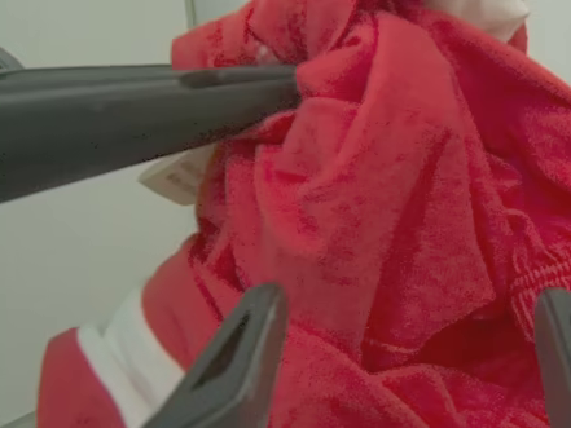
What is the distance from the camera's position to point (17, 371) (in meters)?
0.821

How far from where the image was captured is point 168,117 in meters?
0.138

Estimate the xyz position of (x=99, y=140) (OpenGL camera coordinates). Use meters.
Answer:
(-0.035, 0.014, -0.134)

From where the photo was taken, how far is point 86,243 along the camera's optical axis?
850mm

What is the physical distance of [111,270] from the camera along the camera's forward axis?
878 mm

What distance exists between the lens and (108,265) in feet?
2.872

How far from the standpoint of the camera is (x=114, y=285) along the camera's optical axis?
881 millimetres

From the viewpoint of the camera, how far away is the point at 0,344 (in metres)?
0.806

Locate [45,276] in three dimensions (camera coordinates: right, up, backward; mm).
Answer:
(-282, -77, -825)

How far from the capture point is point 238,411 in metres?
0.082

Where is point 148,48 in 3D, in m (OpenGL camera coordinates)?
(-0.166, 0.205, -0.857)

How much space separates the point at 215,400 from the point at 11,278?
0.782 metres

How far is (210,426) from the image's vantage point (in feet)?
0.258
